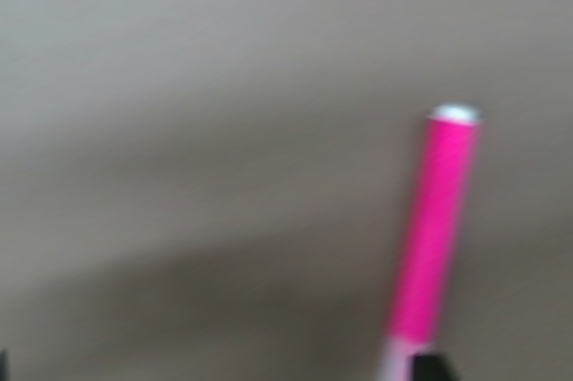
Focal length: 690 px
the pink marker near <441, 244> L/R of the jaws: right
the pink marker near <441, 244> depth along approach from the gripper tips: 120 mm
